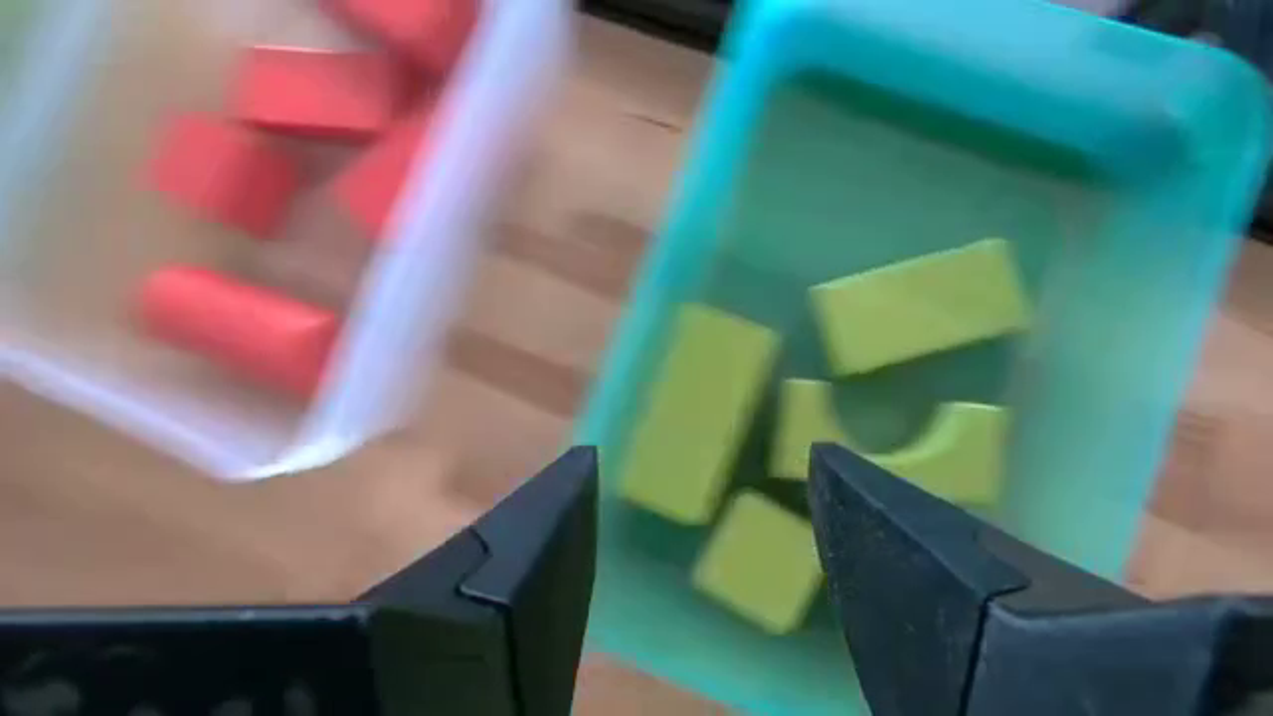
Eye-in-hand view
From this view, does one of the yellow-green blocks appear wider than 50 millimeters?
A. Yes
B. No
B
To drag the teal tray at pixel 878,162 across to one of the yellow-green blocks, does it go up or down in the image?
A. up
B. down
B
